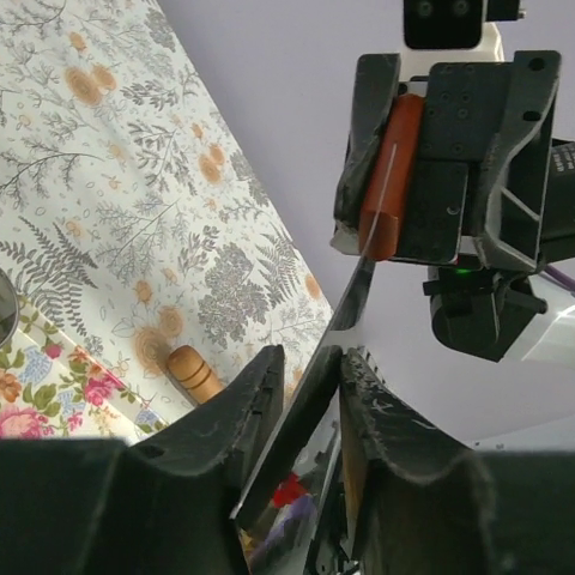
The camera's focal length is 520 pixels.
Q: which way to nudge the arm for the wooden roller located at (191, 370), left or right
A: left
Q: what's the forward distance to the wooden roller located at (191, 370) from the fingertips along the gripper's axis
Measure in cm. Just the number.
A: 15.5
